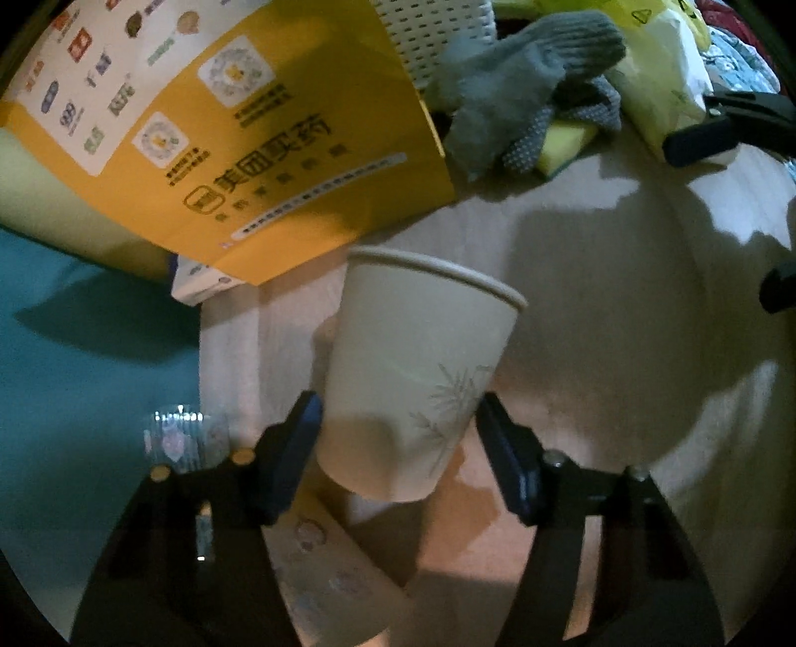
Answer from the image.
How far apart are the yellow bag at (x=249, y=136) and the cup at (x=424, y=331) in real space, point to point, in metres? Answer in a sentence. Answer: The distance from the yellow bag at (x=249, y=136) to the cup at (x=424, y=331) is 0.083 m.
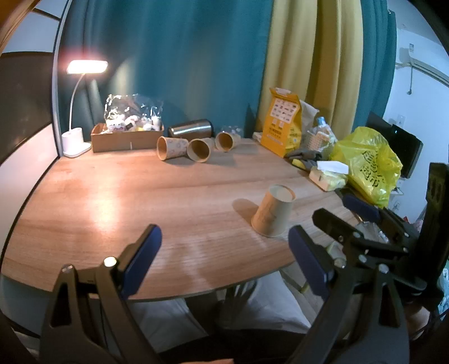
How far apart are the cup at (x=270, y=220) and the yellow bag at (x=353, y=149) in real space, point to point, in metres? Answer in a sentence. Answer: The distance from the cup at (x=270, y=220) to the yellow bag at (x=353, y=149) is 0.466 m.
